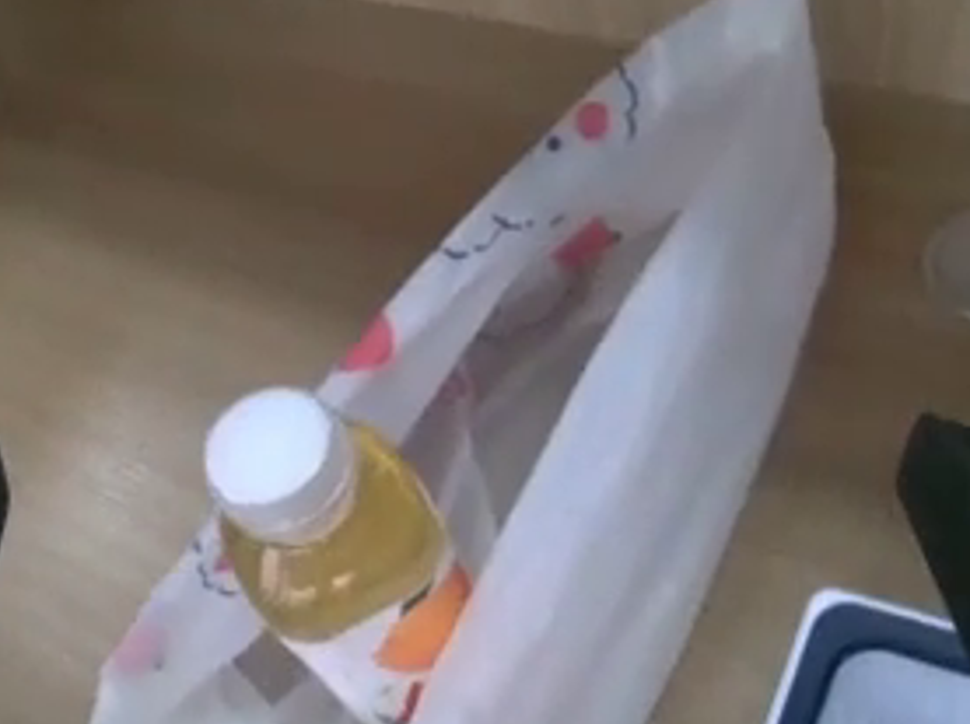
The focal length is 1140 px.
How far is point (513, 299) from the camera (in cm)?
44.8
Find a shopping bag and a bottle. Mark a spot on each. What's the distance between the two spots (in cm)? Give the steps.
Shopping bag: pixel (660, 292), depth ≈ 37.2 cm
Bottle: pixel (334, 529), depth ≈ 30.4 cm
Gap across the image ≈ 13.0 cm
Depth gap = 37.2 − 30.4 = 6.8 cm
Distance = √(gap across the image² + depth gap²) = √(13.0² + 6.8²) = 14.7 cm
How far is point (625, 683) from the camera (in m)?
0.383
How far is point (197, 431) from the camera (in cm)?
54.4
